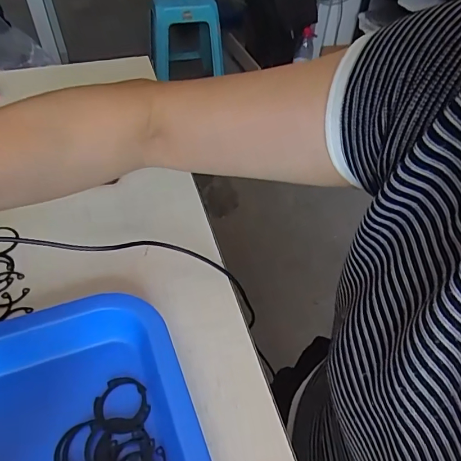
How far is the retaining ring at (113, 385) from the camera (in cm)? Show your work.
Endpoints: (93, 406), (150, 406)
Physical size ≈ 4.0 cm
Apparent size = 150 - 93 = 57 px
Focal length ≈ 410 px
Distance from the camera = focal length * physical size / apparent size = 410 * 4.0 / 57 = 28.8 cm
